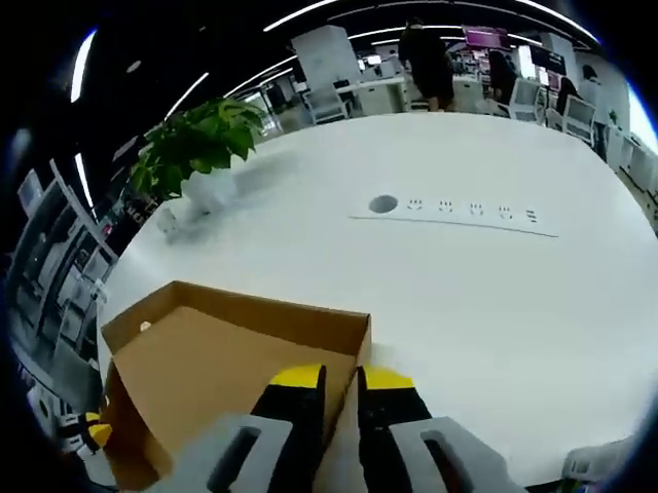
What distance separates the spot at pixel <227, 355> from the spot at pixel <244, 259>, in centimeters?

About 17.7cm apart.

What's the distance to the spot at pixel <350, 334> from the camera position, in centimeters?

It's about 15.7cm away.

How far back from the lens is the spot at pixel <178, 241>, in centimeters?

Approximately 49.1cm.

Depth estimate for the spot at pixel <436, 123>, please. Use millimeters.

Maybe 491mm.

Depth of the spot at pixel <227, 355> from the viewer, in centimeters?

The depth is 17.7cm.

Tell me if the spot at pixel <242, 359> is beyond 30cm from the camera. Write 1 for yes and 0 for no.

0

